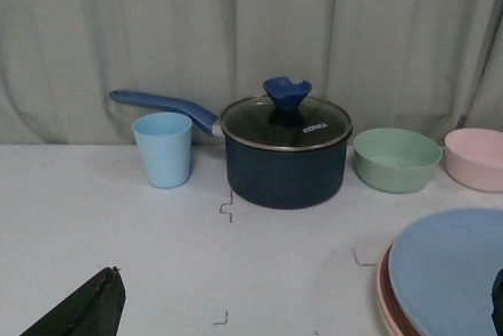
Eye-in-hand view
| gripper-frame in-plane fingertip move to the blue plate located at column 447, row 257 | 19 centimeters to the right; 23 centimeters down |
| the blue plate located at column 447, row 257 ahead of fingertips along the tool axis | 28 centimeters |
